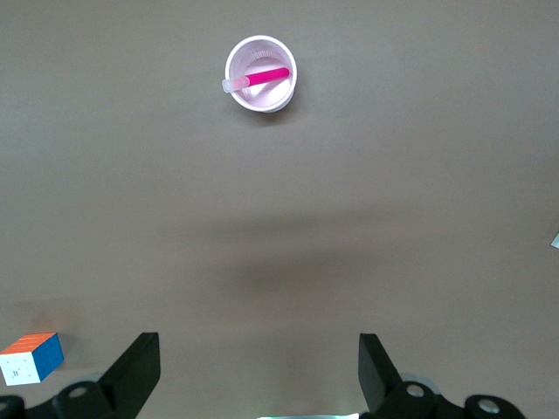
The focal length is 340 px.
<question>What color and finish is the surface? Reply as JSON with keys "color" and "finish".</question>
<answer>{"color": "grey", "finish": "smooth"}</answer>
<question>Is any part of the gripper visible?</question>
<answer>Yes, black parts of the gripper are visible at the bottom of the photo.</answer>
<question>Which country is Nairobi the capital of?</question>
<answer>Nairobi is the capital of Kenya.</answer>
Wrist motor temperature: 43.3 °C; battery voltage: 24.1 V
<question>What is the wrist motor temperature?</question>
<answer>The wrist motor temperature is 43.3 °C.</answer>
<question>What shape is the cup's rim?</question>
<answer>The cup's rim is round.</answer>
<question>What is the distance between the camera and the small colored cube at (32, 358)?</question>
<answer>Somewhere near 56.5 cm.</answer>
